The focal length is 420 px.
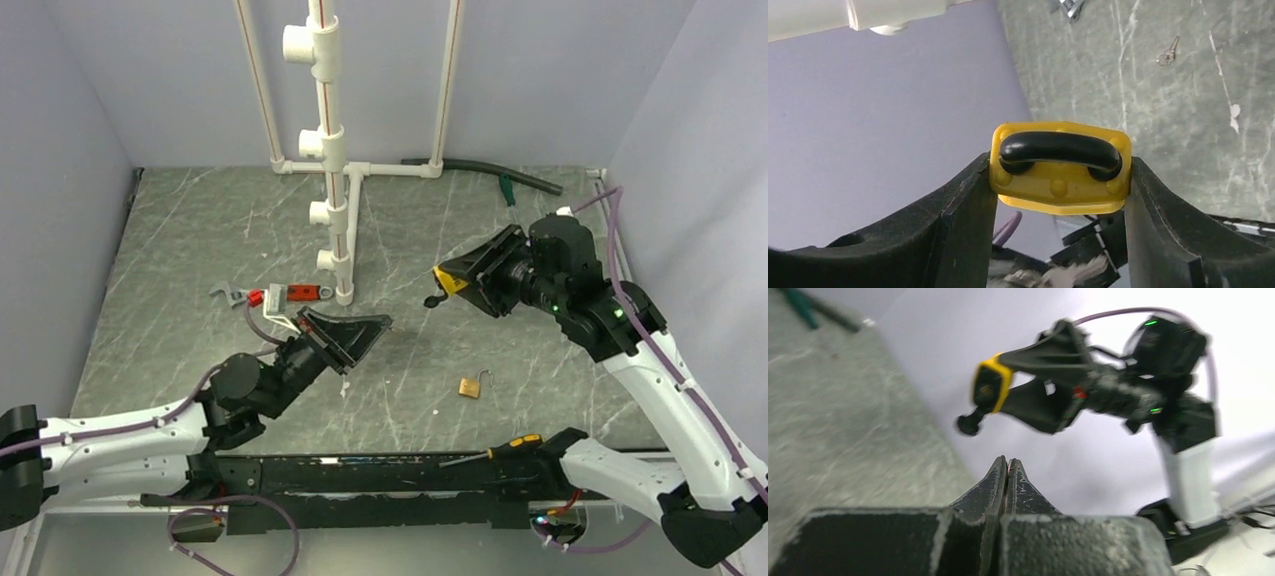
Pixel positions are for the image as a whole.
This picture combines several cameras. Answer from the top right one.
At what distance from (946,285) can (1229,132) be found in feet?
1.393

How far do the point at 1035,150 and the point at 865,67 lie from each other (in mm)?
747

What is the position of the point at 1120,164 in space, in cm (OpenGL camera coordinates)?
(3.0, -0.6, -12.3)

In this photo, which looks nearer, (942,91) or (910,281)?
(910,281)

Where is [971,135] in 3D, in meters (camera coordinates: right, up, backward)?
(-0.099, 0.020, -0.866)

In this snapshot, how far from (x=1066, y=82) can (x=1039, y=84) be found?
0.336ft

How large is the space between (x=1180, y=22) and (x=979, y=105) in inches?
19.91

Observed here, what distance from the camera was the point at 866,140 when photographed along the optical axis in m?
0.800

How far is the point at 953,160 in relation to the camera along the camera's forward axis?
0.855m

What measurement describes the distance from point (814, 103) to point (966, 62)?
27.9cm

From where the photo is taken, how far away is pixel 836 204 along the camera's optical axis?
785 millimetres

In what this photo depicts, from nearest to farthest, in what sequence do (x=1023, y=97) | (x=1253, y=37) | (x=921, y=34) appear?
(x=1253, y=37) < (x=921, y=34) < (x=1023, y=97)

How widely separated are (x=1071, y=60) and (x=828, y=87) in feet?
1.412

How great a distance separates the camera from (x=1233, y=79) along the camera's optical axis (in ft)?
1.329

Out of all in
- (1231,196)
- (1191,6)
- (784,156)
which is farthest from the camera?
(784,156)

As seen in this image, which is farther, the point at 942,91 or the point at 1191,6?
the point at 942,91

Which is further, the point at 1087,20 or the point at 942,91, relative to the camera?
the point at 942,91

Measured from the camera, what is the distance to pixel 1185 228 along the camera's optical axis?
0.079 metres

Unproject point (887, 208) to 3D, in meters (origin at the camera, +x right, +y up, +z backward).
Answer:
(-0.242, -0.117, -0.816)

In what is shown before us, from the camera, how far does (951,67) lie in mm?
850

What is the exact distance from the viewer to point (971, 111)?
2.842 ft

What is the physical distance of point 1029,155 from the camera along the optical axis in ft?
0.396

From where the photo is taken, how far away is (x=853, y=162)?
79.2 centimetres
